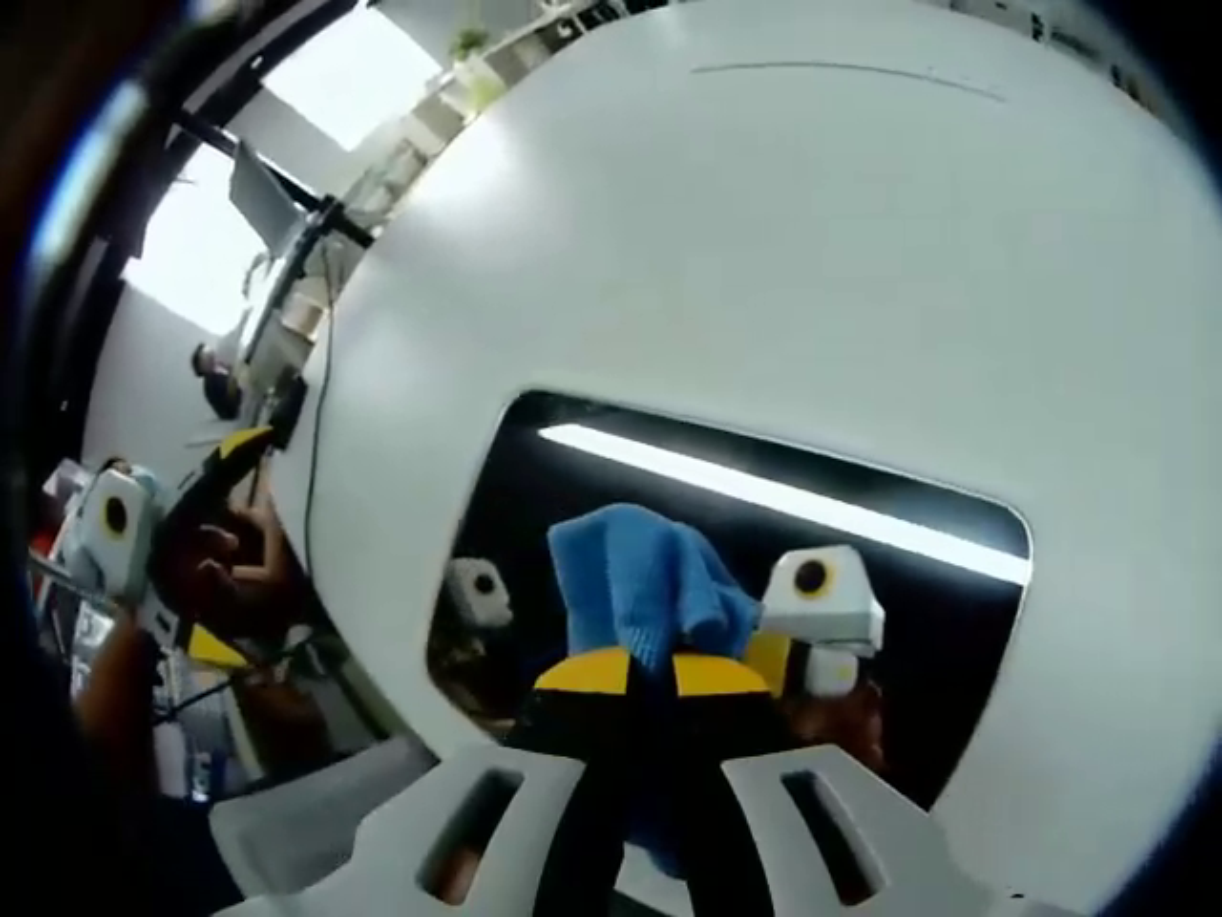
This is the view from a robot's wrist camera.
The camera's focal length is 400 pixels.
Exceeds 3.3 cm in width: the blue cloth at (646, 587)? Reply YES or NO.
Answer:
YES
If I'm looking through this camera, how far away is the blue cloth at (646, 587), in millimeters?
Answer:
about 107 mm
